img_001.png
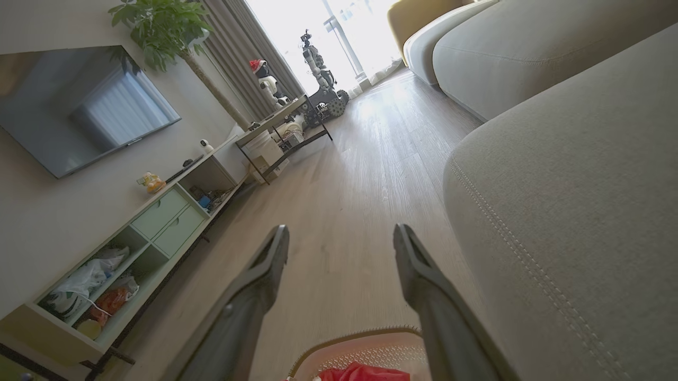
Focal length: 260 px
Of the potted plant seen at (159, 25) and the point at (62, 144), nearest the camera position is the point at (62, 144).
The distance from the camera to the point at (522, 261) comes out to 0.24 m.
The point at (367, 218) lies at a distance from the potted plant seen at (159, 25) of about 3.19 m.
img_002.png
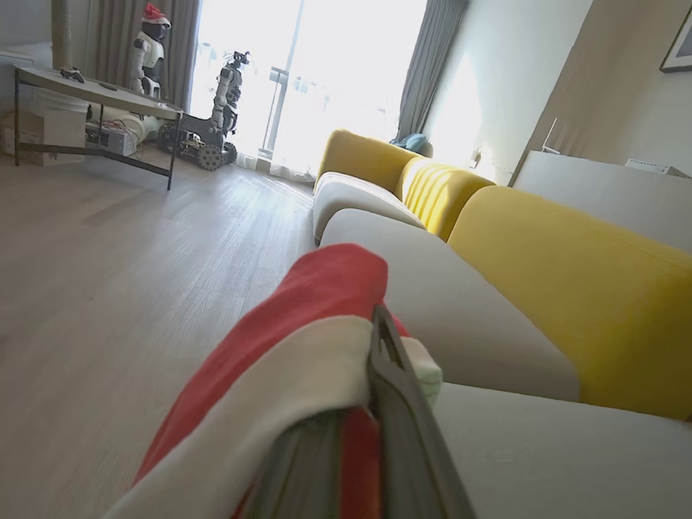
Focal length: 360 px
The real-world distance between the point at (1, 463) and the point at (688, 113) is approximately 2.31 m.
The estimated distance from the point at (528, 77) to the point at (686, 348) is 1.94 m.
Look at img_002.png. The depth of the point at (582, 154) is 1.93 m.
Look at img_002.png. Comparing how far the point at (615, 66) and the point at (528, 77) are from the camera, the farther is the point at (528, 77).
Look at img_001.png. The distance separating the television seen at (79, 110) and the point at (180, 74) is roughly 1.42 m.
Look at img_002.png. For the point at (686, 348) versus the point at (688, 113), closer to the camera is the point at (686, 348).
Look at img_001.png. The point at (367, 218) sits 1.09 m from the camera.
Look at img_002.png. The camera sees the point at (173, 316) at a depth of 1.13 m.
